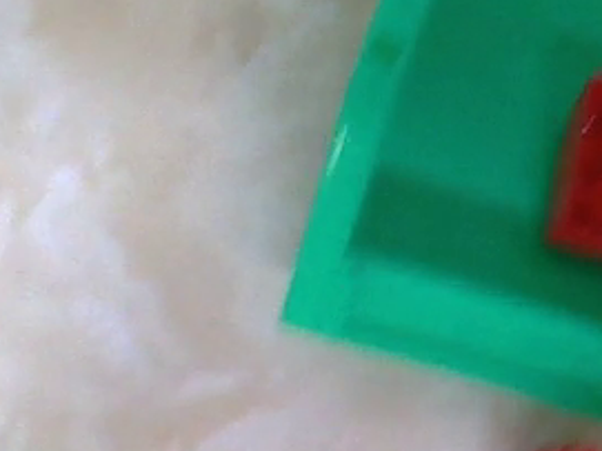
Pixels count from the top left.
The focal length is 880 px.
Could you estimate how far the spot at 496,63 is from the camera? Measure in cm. About 27.0 centimetres.
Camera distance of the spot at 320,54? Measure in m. About 0.270 metres.
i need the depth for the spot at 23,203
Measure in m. About 0.256 metres.
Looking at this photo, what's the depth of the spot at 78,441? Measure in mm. About 243 millimetres.
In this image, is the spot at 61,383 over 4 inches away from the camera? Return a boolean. True
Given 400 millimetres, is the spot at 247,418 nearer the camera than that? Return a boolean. True
